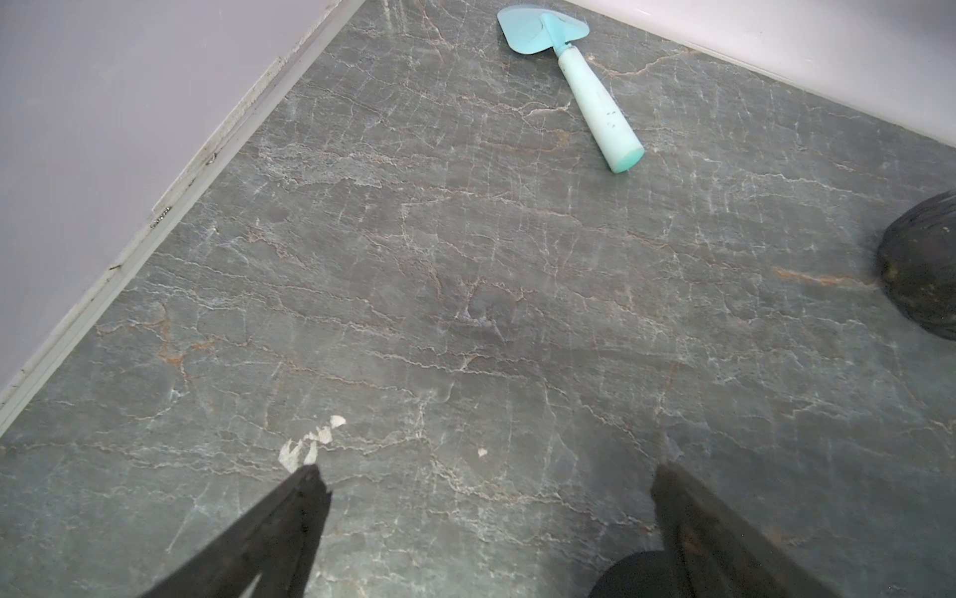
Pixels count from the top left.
(1) Alignment to the small teal trowel, two components please: lateral and vertical.
Solution: Right by 0.045 m and up by 0.148 m
(2) What's the along-axis gap between the gripper tips and the small teal trowel?
Solution: 0.286 m
